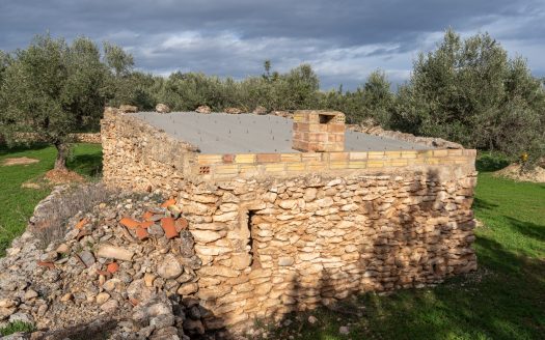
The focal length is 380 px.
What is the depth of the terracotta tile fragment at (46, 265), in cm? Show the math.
Opposite edges: (38, 264), (54, 265)
Actual size ≈ 27.7 cm
Apparent size = √((54 − 38)² + (265 − 264)²) = 16 px
Depth = focal length × actual size ÷ apparent size = 380 × 27.7 ÷ 16 = 657.9 cm
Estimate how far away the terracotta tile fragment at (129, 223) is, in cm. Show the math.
Opposite edges: (120, 219), (138, 226)
Actual size ≈ 35.3 cm
Apparent size = √((138 − 120)² + (226 − 219)²) = 19 px
Depth = focal length × actual size ÷ apparent size = 380 × 35.3 ÷ 19 = 706.0 cm
